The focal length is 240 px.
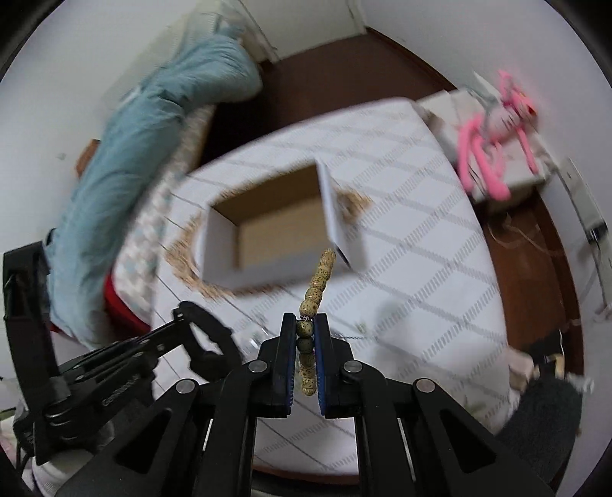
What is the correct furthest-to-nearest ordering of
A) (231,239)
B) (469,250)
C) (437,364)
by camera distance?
(231,239)
(469,250)
(437,364)

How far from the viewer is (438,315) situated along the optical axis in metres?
0.223

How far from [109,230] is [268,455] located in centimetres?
58.0

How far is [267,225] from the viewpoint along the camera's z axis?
0.347 m

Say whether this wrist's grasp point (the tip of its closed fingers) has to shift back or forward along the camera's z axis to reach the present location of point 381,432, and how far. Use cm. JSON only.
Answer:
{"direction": "back", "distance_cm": 8.4}

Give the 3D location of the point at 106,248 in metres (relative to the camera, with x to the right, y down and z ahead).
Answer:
(-0.483, -0.028, 0.428)

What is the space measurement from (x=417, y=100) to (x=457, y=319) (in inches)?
44.81

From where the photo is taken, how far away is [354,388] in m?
0.068

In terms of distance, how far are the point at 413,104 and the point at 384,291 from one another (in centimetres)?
35.7

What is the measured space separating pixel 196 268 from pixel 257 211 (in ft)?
0.494

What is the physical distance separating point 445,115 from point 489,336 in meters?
0.709

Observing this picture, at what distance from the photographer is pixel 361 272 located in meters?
0.274

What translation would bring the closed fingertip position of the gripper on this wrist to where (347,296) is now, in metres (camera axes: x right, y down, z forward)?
(0.049, 0.006, 0.142)

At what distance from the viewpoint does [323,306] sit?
27.9 centimetres

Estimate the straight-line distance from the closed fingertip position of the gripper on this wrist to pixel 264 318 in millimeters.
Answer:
186

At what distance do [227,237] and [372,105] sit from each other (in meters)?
0.354

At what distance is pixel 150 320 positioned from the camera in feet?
1.511

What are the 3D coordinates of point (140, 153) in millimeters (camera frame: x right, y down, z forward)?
(-429, -279, 460)

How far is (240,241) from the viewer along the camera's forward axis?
0.358 m

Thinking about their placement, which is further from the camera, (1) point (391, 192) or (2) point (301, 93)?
(2) point (301, 93)

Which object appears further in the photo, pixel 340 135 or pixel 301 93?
pixel 301 93

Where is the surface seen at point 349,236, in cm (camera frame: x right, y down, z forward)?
(5.7, -3.0, 29.6)

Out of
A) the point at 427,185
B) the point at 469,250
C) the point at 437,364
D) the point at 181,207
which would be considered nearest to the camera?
the point at 437,364

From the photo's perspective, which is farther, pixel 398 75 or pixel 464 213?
pixel 398 75

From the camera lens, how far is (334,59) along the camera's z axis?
1247mm

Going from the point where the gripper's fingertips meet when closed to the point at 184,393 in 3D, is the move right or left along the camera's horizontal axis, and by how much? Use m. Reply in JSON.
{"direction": "left", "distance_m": 0.038}

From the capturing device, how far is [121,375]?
0.083m
